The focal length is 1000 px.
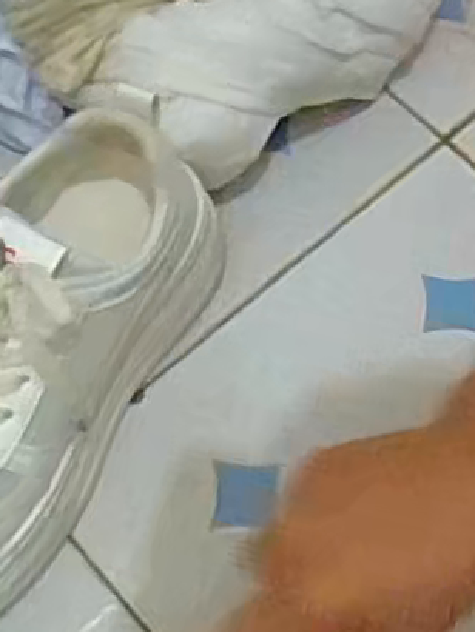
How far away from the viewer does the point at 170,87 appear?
492mm

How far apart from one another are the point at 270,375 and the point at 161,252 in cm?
11.5

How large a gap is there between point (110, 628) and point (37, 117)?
26.9cm

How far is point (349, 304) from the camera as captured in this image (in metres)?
0.54

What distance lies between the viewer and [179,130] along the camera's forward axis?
1.595ft

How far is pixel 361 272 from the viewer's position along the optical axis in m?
0.54

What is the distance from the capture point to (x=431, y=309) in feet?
1.75

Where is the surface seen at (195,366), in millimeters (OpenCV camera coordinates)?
(-21, 25, 516)

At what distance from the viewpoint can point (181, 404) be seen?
20.13 inches

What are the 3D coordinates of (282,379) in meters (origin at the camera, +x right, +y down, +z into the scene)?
(0.024, 0.032, 0.519)

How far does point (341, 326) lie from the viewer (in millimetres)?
530

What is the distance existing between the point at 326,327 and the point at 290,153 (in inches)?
4.43

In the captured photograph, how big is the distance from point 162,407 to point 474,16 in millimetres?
311

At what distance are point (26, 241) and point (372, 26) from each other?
223mm

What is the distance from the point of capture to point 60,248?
408mm

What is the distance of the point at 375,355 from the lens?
1.725 feet

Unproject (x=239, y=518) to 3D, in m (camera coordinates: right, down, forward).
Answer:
(0.002, 0.096, 0.491)
